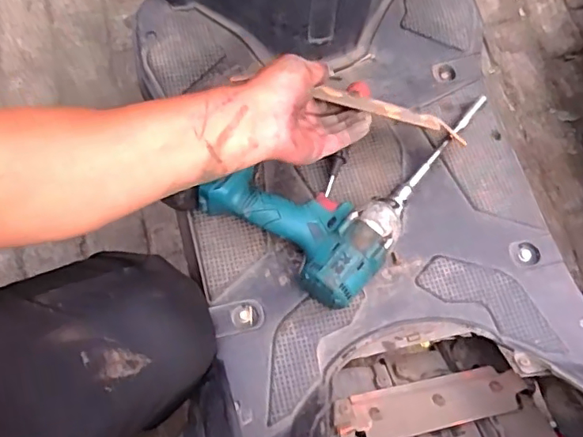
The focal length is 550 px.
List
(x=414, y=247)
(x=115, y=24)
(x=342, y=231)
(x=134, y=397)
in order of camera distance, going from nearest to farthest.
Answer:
(x=134, y=397) → (x=342, y=231) → (x=414, y=247) → (x=115, y=24)

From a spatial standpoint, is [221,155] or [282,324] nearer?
[221,155]

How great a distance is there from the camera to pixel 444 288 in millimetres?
586

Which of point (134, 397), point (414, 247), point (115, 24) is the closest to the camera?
point (134, 397)

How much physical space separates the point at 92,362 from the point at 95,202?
136 millimetres

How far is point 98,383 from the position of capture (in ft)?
1.500

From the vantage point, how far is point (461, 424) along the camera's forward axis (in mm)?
559

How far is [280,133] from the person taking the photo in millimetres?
479

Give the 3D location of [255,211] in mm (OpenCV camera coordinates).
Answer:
(-36, -7, 559)

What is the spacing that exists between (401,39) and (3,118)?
498mm

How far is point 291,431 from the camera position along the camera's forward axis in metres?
0.510

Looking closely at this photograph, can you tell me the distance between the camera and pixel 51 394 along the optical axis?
1.482ft

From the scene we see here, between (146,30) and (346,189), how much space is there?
318 millimetres

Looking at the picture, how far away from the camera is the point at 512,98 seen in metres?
1.084

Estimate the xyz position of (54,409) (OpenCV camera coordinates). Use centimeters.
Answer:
(-19.8, 16.0, 45.4)

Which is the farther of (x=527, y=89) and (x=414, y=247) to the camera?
(x=527, y=89)

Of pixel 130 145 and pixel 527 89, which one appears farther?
pixel 527 89

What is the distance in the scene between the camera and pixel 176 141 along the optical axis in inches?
17.27

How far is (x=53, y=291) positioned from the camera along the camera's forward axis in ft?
1.610

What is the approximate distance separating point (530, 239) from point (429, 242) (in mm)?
112

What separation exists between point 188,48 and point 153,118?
0.840ft

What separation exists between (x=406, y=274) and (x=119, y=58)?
74.7 centimetres

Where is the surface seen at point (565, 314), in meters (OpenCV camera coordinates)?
(0.287, 0.101, 0.579)
